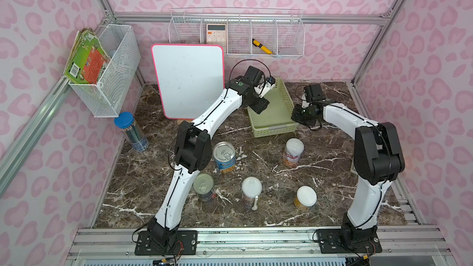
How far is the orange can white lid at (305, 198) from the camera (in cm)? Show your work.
Edge pixels: (293, 198), (317, 198)
Actual span ~ 8.0 cm
Apparent span = 317 - 293 = 24 px
Focal length ~ 220 px
Distance = focal length * actual span / apparent span = 220 * 8.0 / 24 = 73.3 cm
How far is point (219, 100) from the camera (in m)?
0.676
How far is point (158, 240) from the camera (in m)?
0.645
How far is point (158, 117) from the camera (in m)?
1.092
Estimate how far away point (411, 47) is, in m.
0.891
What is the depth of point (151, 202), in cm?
83.9
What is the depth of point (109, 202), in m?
0.843
